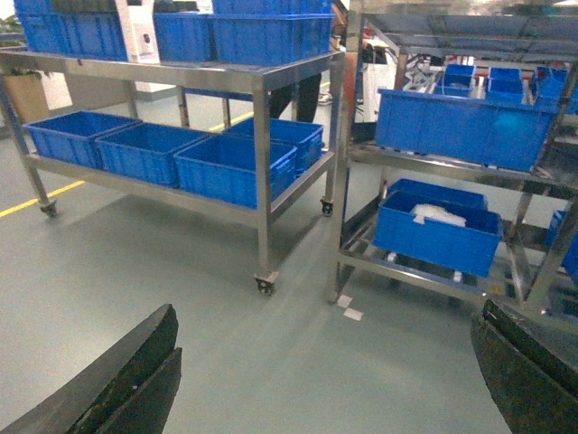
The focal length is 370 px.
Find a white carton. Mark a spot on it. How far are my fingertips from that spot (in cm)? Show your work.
Where the fingertips would meet: pixel (330, 309), depth ≈ 10.0 cm
White carton: pixel (137, 30), depth ≈ 136.1 cm
Ahead = object depth - fingertip depth = 136.1 - 10.0 = 126.1 cm
Right of the fingertips ≈ -60.9 cm
Down from the fingertips ≈ -76.0 cm
Total distance = √(ahead² + right² + down²) = √(126.1² + (-60.9)² + (-76.0)²) = 159.3 cm
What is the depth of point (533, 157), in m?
1.016
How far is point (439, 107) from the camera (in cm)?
108.3
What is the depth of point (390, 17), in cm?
99.6
